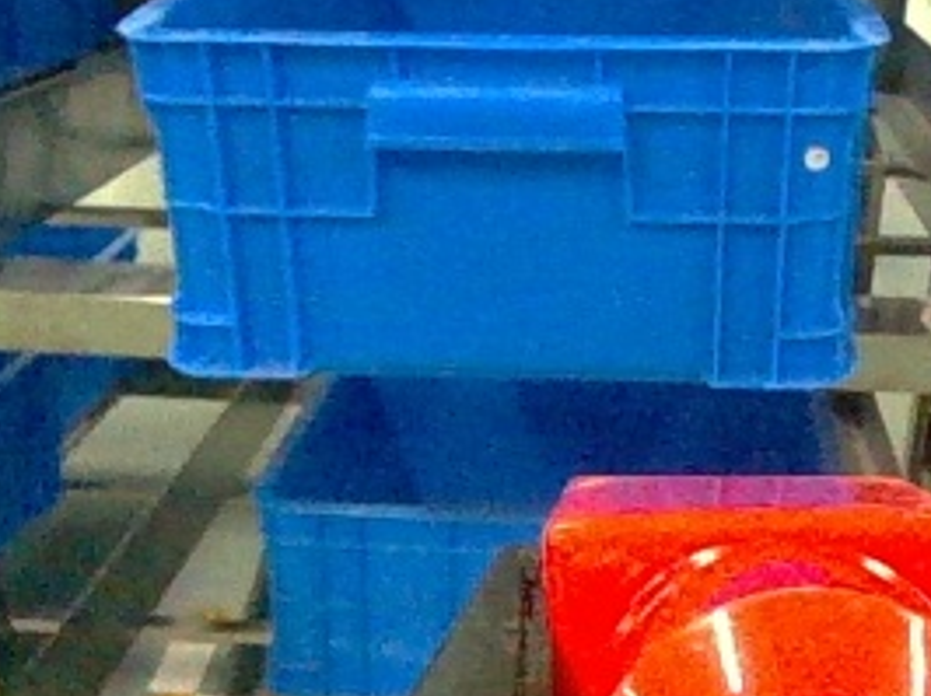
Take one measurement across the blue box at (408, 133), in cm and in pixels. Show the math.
True size ≈ 30.9 cm
Opposite edges: (158, 131), (861, 139)
Size in pixels = √((861 − 158)² + (139 − 131)²) = 703 px
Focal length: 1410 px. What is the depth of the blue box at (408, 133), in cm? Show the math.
Distance = focal length × true size / size in pixels = 1410 × 30.9 / 703 = 62.0 cm
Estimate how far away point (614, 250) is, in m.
0.63
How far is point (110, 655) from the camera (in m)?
1.18
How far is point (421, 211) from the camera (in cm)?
62.2
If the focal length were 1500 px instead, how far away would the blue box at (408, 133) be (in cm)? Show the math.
Distance = focal length × true size / size in pixels = 1500 × 30.9 / 703 = 65.9 cm
